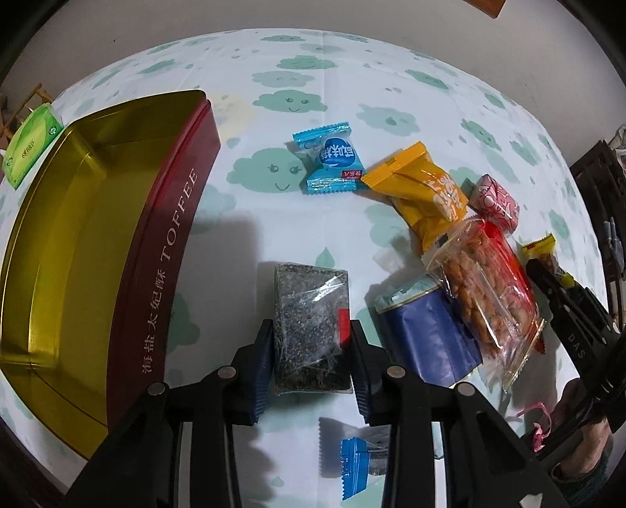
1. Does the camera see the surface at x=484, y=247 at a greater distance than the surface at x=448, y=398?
Yep.
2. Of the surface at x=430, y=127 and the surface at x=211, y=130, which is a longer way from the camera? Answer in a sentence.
Comparing the surface at x=430, y=127 with the surface at x=211, y=130, the object at greater depth is the surface at x=430, y=127.
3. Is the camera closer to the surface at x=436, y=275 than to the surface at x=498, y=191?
Yep.
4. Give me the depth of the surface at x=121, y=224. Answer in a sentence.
The estimated depth of the surface at x=121, y=224 from the camera is 13.8 cm.
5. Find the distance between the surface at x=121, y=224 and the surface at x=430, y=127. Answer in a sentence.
distance from the surface at x=121, y=224 to the surface at x=430, y=127 is roughly 29.7 cm
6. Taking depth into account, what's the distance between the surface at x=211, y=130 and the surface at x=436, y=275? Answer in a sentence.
The actual distance between the surface at x=211, y=130 and the surface at x=436, y=275 is close to 17.2 cm.
